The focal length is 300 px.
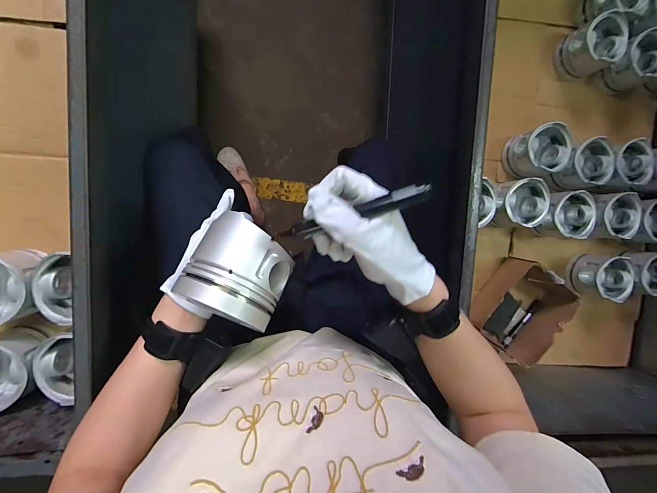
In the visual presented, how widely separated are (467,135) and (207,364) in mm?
464

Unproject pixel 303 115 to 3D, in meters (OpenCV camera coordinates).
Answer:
(-0.088, -0.459, 1.039)

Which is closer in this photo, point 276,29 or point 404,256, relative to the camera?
point 404,256

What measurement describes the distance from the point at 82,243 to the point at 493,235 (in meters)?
0.81

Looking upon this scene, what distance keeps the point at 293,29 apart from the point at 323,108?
0.28m

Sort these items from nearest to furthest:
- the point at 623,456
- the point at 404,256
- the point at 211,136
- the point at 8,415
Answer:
1. the point at 404,256
2. the point at 8,415
3. the point at 623,456
4. the point at 211,136

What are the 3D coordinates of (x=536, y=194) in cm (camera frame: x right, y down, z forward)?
(46.4, -11.7, 67.5)

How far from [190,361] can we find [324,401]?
0.611 ft

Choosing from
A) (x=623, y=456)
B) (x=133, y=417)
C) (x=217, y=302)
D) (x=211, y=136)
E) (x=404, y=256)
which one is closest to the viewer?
(x=404, y=256)

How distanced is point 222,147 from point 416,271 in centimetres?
92.6

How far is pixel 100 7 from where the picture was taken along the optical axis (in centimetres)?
35.7

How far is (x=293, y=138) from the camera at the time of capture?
103.8cm

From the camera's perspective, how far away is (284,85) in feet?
3.40

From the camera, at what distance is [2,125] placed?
457 millimetres

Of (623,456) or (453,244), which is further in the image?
(623,456)

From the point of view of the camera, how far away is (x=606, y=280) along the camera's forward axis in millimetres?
739

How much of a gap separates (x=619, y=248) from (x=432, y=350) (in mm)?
755

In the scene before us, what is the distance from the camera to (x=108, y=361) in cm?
38.2

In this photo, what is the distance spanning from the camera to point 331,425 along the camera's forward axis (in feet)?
0.76

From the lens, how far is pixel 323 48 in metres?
1.03

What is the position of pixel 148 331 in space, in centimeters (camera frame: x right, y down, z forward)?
(-20.8, 9.8, 34.3)

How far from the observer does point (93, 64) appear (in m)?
0.35

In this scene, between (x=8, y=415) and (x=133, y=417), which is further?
(x=8, y=415)
